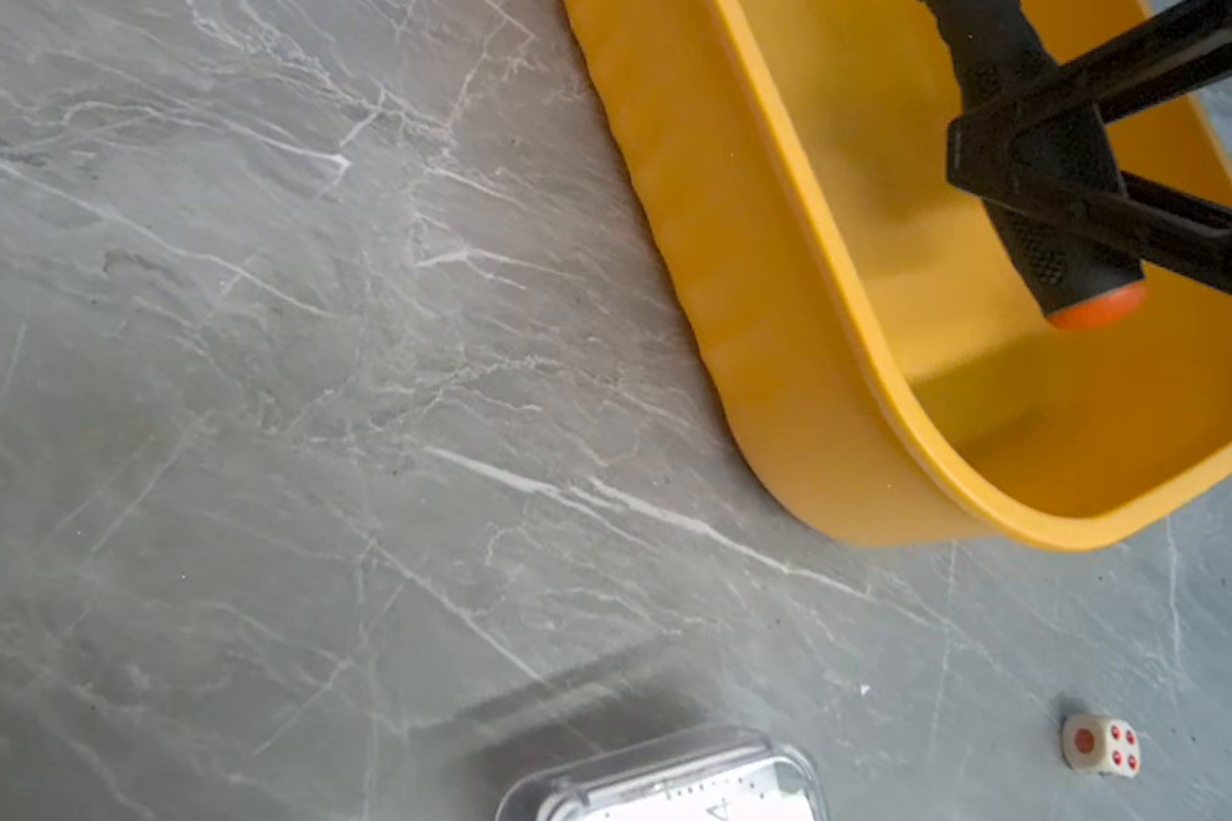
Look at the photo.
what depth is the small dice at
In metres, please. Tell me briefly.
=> It's 0.259 m away.
